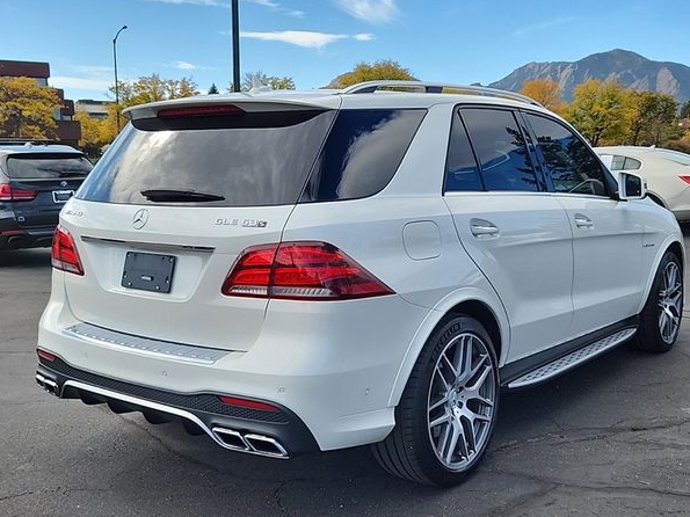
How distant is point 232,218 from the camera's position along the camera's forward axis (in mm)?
2644

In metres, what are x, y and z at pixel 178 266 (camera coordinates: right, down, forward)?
(-0.68, 0.03, 2.74)

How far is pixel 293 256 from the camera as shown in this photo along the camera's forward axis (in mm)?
2526

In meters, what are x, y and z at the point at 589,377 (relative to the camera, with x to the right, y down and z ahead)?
(1.71, 0.83, 4.71)

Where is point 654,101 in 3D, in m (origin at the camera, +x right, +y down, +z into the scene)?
(19.44, -9.86, 42.46)

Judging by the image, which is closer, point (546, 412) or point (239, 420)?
point (239, 420)

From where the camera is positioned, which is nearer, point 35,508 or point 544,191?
point 35,508

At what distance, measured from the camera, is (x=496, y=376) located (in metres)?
3.34

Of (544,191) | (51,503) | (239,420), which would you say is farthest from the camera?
(544,191)

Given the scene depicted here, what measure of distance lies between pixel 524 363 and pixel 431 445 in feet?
3.30

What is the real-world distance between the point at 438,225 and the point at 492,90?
141cm

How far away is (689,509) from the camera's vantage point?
9.48 feet

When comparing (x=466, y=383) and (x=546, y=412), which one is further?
(x=546, y=412)

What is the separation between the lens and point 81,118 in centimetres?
7761

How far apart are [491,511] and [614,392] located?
1879 mm

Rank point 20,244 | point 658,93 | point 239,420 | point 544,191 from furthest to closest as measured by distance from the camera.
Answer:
point 658,93 → point 20,244 → point 544,191 → point 239,420

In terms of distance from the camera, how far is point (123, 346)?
2.84m

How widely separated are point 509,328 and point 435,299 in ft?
2.51

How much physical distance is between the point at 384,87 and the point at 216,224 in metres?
1.20

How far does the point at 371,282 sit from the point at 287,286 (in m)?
0.33

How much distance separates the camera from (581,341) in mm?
4176

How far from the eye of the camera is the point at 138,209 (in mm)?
2930

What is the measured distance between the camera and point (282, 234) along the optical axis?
8.34 ft
